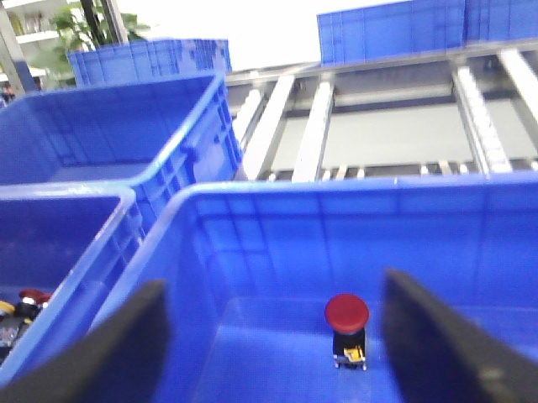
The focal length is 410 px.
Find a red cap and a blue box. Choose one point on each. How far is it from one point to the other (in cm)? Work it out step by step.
Red cap: pixel (346, 311), depth ~ 35.9 cm
Blue box: pixel (365, 34), depth ~ 114.6 cm
Offset in the image plane ~ 57.6 cm
Depth offset = 114.6 - 35.9 = 78.7 cm
Distance = sqrt(offset in the image plane**2 + depth offset**2) = sqrt(57.6**2 + 78.7**2) = 97.5 cm
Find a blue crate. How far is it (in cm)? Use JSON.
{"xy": [139, 60], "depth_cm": 134.9}
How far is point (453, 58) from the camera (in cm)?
85.6
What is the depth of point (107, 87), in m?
0.717
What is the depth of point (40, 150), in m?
0.810
